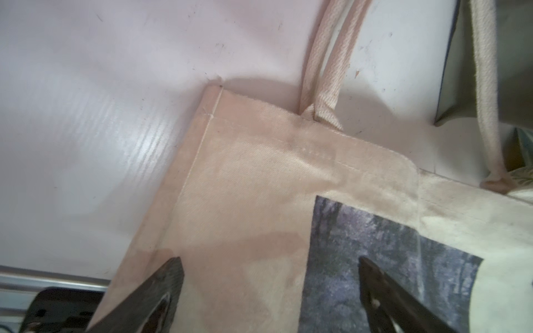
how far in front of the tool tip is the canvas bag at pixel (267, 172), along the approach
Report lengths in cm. Along where the gripper points, the separation between its tips and the canvas bag at pixel (267, 172) is 4.3 centimeters.
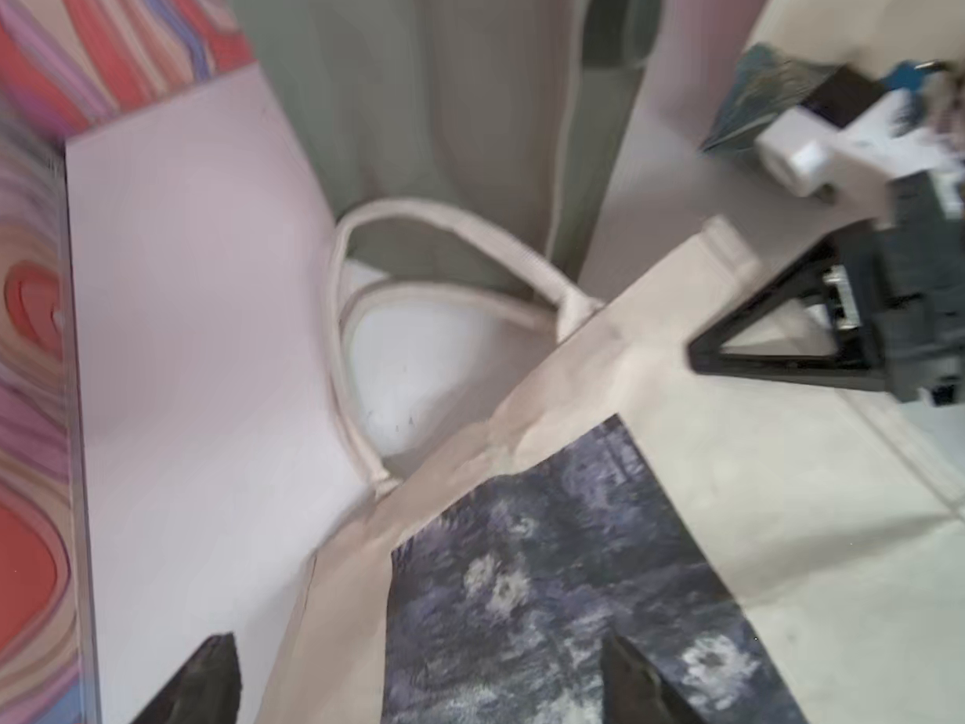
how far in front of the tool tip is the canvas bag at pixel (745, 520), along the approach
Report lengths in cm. Along where the gripper points, the separation between its tips and the canvas bag at pixel (745, 520) is 11.7 centimeters.
